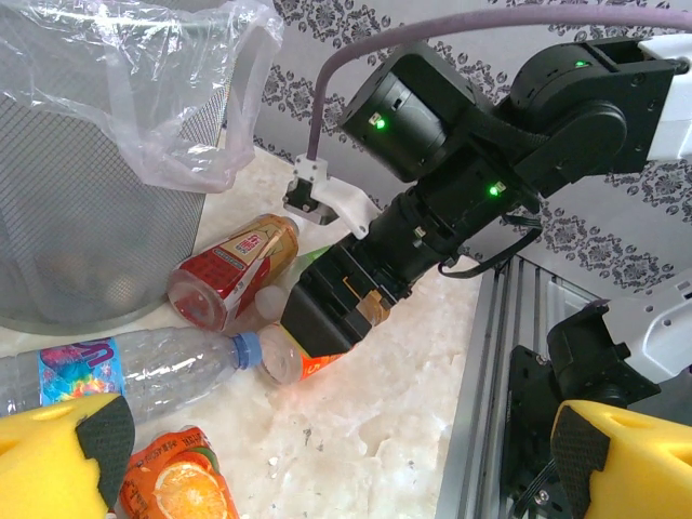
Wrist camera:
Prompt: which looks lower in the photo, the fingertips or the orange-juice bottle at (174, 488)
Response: The orange-juice bottle at (174, 488)

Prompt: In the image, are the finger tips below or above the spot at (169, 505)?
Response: Above

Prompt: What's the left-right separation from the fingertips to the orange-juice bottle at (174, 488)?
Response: Left: 0.103 m

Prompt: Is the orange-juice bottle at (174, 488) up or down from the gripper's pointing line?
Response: Down

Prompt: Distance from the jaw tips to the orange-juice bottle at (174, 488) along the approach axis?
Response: 0.103 m

